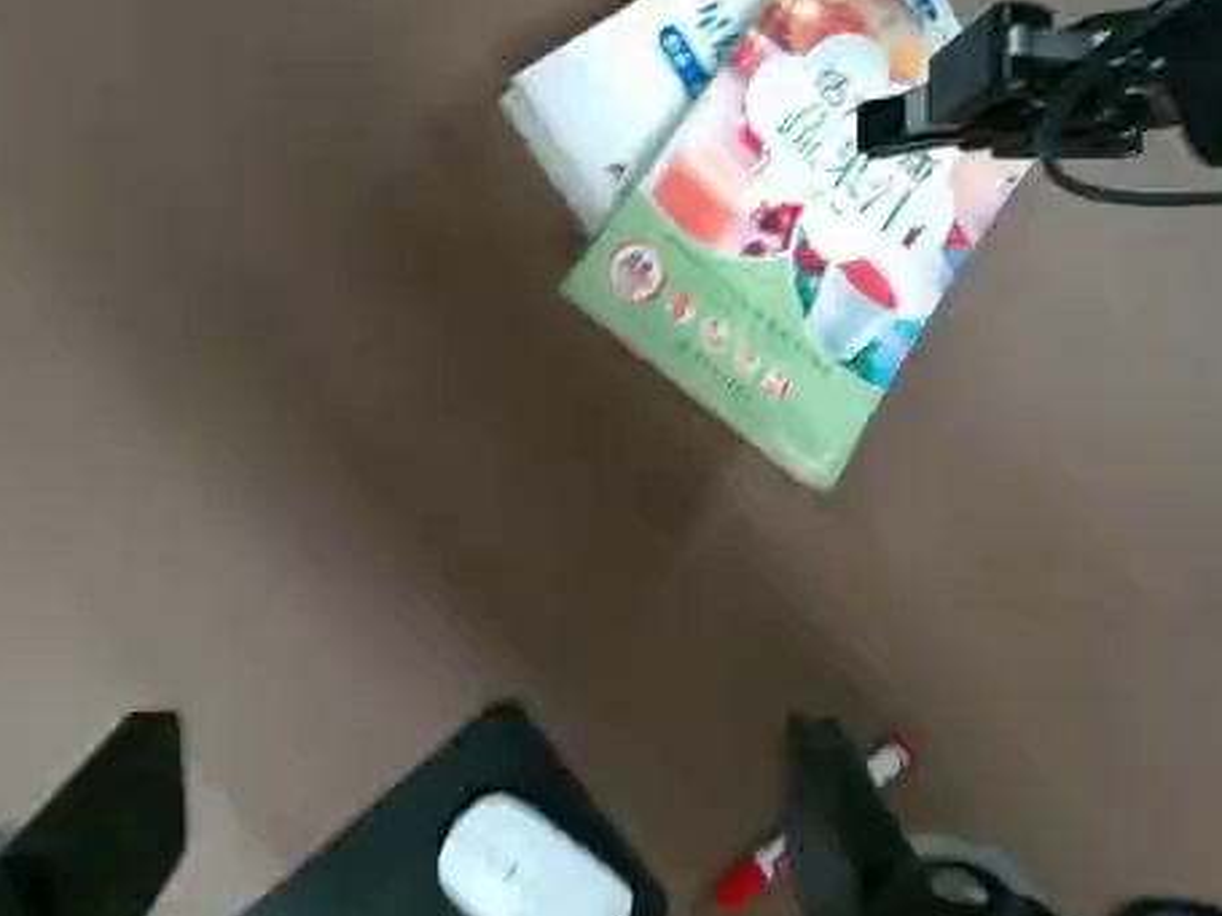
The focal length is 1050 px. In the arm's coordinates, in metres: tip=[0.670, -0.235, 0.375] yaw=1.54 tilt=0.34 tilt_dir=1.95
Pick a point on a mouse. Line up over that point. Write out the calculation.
Mouse: at (533, 885)
Going straight down, the gripper lands at: (309, 503)
Offset right in the picture: about 0.109 m
Offset up in the picture: about -0.194 m
Picture right, in the arm's axes = (cos(yaw), sin(yaw)) = (cos(1.54), sin(1.54)) = (0.031, 1.000)
Picture up, in the arm's axes = (-sin(yaw), cos(yaw)) = (-1.000, 0.031)
Move = offset right * picture right + offset up * picture up = 0.109 * (0.031, 1.000) + (-0.194) * (-1.000, 0.031) = (0.197, 0.103) m
Goal = tip + move = (0.670, -0.235) + (0.197, 0.103) = (0.867, -0.132) m
Length of the move = sqrt(0.197^2 + 0.103^2) = 0.222 m
Lined up to begin with (within 0.02 m)? 0.222 >= 0.02, so no
